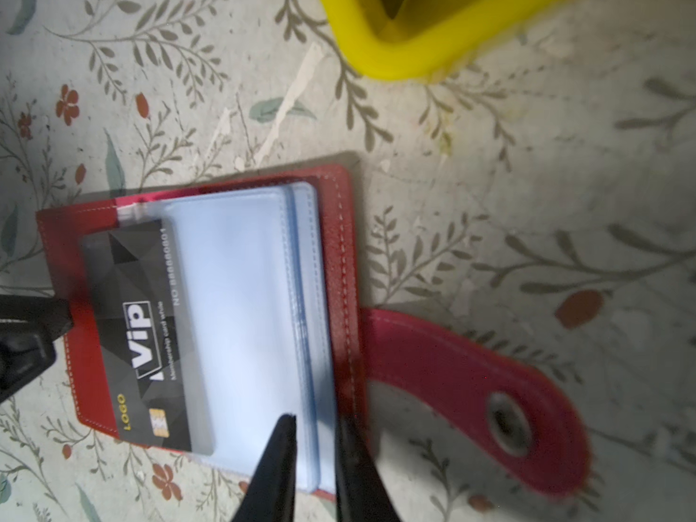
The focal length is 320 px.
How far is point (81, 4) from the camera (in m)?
0.133
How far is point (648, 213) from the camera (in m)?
0.071
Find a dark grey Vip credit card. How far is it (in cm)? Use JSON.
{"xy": [132, 282], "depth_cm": 11.5}
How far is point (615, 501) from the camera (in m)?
0.080
